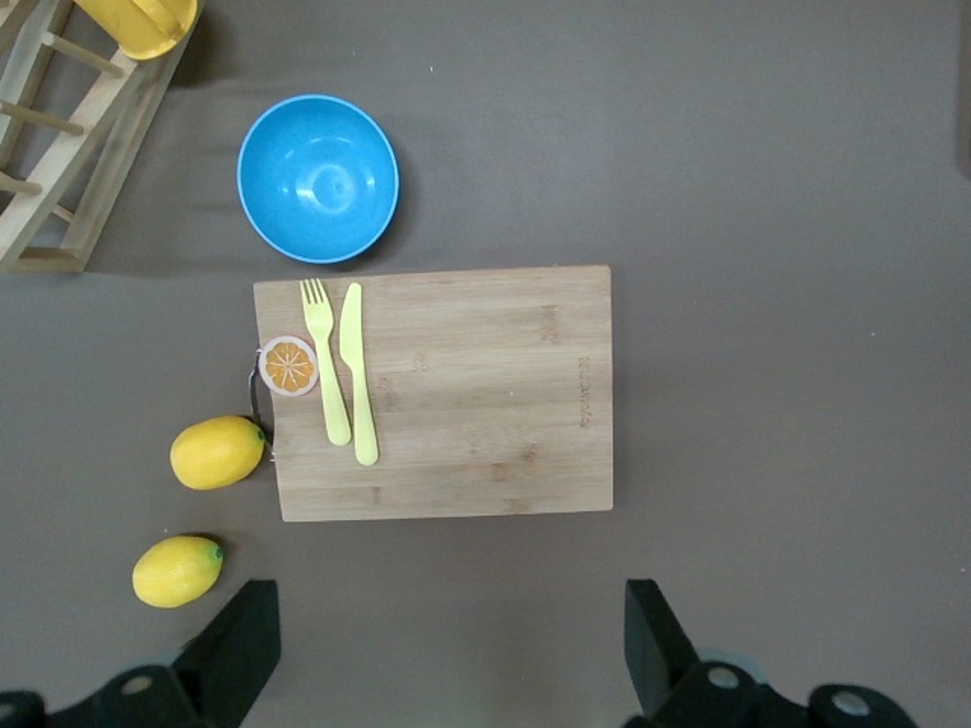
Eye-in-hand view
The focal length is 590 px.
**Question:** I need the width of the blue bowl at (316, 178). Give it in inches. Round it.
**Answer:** ~5 in

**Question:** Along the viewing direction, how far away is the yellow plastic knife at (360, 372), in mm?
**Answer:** ~552 mm

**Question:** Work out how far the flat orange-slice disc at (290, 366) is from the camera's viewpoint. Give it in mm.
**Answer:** ~552 mm

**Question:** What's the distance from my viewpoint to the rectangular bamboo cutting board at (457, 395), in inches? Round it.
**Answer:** ~22 in

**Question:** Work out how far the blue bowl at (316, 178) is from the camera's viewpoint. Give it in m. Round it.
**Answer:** ~0.52 m

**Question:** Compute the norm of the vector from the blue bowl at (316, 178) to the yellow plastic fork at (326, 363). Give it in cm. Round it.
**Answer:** ~17 cm

